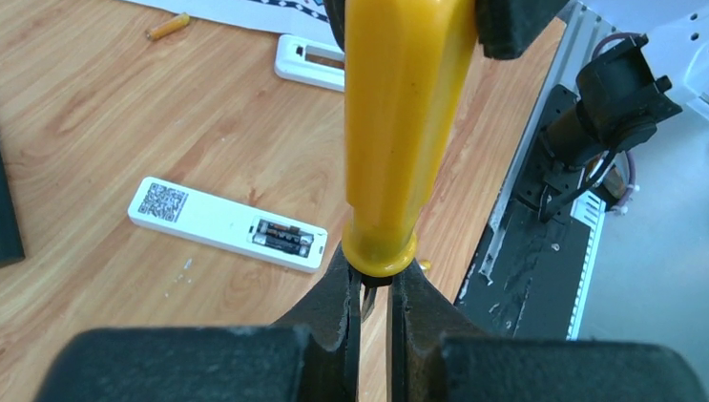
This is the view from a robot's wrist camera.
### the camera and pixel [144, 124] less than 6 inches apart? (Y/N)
N

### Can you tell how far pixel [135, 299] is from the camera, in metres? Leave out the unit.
0.310

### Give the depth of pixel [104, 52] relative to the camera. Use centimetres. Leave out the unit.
37.8

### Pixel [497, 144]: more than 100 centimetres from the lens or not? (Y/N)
N

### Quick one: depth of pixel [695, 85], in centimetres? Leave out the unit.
32.2

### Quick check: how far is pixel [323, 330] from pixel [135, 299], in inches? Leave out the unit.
11.3

